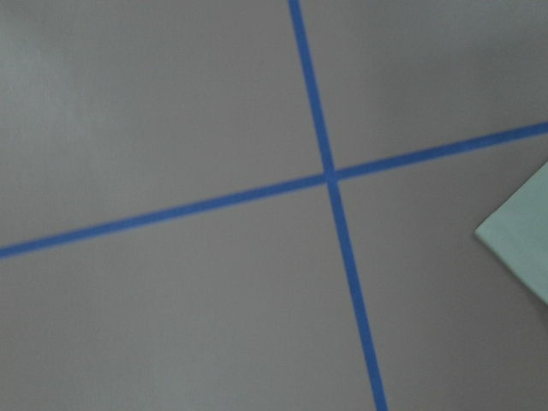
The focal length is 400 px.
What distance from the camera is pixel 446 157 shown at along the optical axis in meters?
0.347

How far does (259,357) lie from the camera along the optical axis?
351 mm

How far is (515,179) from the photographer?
342 mm

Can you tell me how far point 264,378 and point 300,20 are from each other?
0.322 metres

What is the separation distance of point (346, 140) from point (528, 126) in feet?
0.514

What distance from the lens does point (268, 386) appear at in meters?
0.350

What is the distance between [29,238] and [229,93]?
229 mm

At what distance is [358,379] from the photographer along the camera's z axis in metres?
0.344

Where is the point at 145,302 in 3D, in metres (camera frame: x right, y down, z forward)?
(-0.116, 0.086, 0.360)

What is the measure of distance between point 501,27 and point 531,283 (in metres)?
0.223

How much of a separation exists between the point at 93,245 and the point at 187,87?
0.168 m

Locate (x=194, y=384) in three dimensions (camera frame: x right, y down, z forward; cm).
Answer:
(-7.1, 15.8, 35.4)

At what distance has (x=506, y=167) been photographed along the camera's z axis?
1.125 feet

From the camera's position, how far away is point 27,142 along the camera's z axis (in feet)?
1.225

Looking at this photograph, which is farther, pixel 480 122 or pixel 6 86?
pixel 6 86

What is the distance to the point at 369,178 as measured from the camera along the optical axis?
0.351 m

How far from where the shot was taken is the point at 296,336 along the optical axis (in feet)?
1.147

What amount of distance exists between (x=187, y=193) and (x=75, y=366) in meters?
0.188

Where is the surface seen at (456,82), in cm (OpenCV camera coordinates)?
(16.0, -11.0, 34.8)
